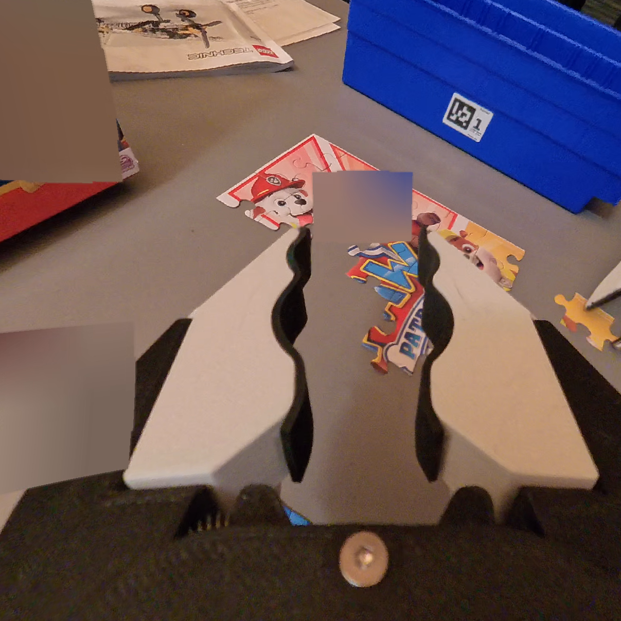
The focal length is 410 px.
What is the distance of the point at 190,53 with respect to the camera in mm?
368

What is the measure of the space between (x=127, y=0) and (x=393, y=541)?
509mm

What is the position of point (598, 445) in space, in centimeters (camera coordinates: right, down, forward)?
(4.7, 2.2, 6.3)

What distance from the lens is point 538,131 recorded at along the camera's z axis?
1.017 feet

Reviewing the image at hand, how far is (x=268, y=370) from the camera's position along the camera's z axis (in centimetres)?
8.5

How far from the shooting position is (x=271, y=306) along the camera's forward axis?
10.0cm

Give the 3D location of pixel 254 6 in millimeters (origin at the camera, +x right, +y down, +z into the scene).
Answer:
(-60, -356, 466)

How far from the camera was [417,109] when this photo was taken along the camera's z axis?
0.370m

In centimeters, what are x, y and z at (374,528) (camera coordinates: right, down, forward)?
(0.9, 2.6, 5.3)

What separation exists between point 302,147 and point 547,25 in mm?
343

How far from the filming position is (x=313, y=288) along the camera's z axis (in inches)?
9.80

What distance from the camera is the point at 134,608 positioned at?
0.172 ft

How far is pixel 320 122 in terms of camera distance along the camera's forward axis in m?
0.354

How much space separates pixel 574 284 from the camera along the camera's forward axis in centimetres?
28.7
